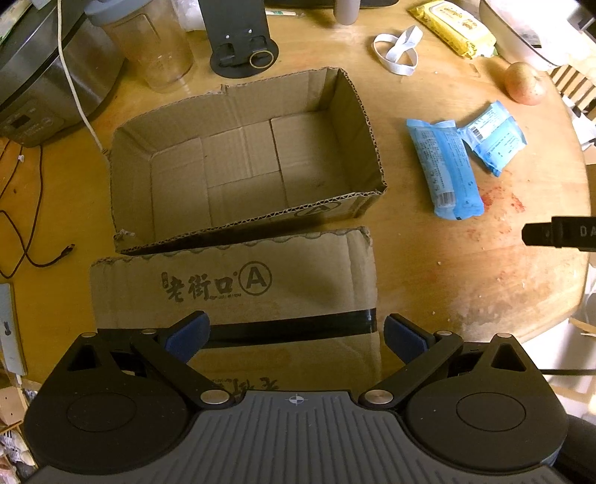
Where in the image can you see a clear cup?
(156, 44)

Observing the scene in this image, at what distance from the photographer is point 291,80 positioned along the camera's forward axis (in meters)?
0.22

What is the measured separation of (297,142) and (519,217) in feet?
0.99

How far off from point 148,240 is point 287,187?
0.15m

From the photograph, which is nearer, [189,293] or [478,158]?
[189,293]

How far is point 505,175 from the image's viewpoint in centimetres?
28.1

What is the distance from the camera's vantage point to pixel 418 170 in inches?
11.08

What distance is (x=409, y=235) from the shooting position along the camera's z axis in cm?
27.5

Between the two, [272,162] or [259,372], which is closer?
[259,372]

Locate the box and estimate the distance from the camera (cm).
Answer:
(242,159), 27.8 cm

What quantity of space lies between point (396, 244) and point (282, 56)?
0.28 meters

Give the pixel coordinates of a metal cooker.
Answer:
[44, 75]

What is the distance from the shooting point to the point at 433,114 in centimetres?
28.8

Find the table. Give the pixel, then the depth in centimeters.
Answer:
(465, 298), 26.9 centimeters

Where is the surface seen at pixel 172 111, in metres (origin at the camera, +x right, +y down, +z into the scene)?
(-0.117, -0.135, 0.221)

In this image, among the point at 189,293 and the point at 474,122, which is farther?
the point at 474,122

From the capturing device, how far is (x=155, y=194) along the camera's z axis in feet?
0.90

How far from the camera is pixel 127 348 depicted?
0.08 metres

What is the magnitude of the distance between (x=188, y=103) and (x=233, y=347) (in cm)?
21.6

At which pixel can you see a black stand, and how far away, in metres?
[242,44], 0.239 metres

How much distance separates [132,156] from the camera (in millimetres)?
241

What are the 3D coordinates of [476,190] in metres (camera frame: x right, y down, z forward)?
(0.204, -0.069, 0.258)
